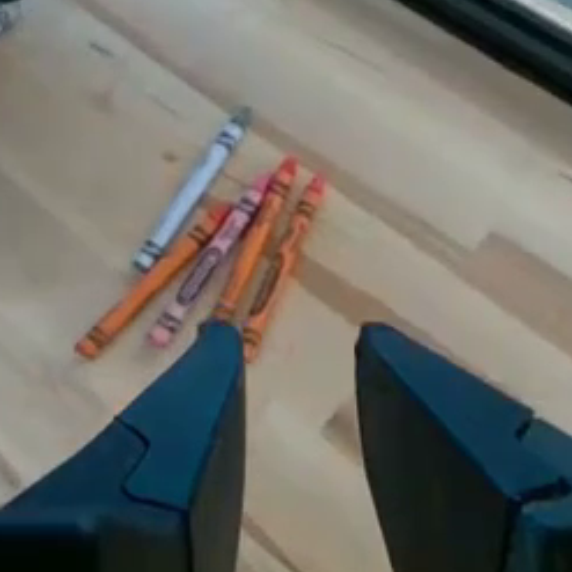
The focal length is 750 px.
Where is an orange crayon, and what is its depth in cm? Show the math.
Position in the image: (181, 255)
Edges: (82, 354), (227, 205)
Size in the image = sqrt((227 - 82)^2 + (354 - 205)^2) = 208 px
True size: about 9.0 cm
Depth = focal length * true size / size in the image = 750 * 9.0 / 208 = 32.5 cm
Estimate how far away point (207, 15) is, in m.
0.376
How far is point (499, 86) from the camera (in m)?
0.346
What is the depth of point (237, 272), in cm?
32.2
